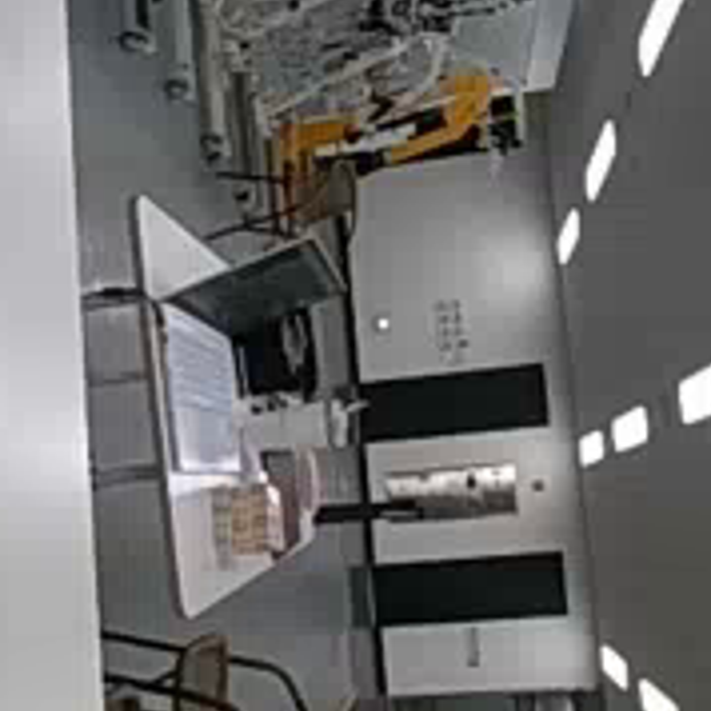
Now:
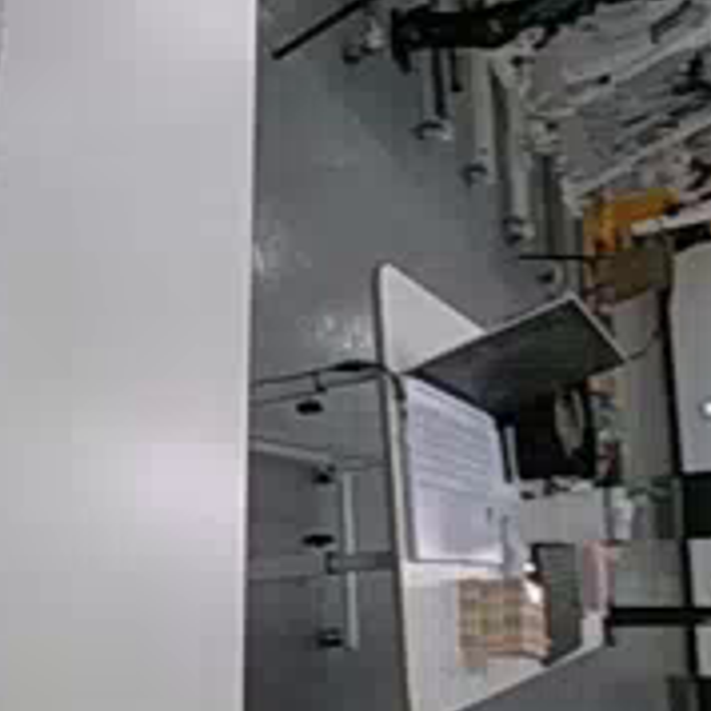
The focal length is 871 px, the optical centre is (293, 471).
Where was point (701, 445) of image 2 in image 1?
[374, 357]
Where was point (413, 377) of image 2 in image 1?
[169, 304]
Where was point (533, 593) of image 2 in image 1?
[273, 495]
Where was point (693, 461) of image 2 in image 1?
[367, 371]
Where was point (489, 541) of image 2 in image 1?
[230, 451]
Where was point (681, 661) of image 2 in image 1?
[359, 552]
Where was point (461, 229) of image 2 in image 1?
[164, 145]
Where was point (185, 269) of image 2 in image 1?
[30, 218]
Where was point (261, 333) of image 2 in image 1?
out of view
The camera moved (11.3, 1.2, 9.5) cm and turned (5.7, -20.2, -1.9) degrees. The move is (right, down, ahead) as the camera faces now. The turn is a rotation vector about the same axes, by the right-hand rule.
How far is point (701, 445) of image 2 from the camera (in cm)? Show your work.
Match in image 1: (374, 357)
Lens distortion: small
Corrected for the turn = (374, 357) rotated by (-5.7, 20.2, 1.9) degrees = (709, 446)
Shift in x = 709 - 701 = 8 px, too small to triangulate
Depth by eye ≈ 852.4 cm
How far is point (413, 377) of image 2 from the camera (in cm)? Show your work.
Match in image 1: (169, 304)
Lens distortion: small
Corrected for the turn = (169, 304) rotated by (-5.7, 20.2, 1.9) degrees = (484, 393)
Shift in x = 484 - 413 = 71 px
Pixels from centre = 484 - 293 = 191 px
Depth = (focal length * move right - pixels from centre * move ahead) / shift = (871 * 11.3 - 191 * 9.5) / 71 = (9842.3 - 1814.5) / 71 = 8027.8 / 71 = 113.1 cm
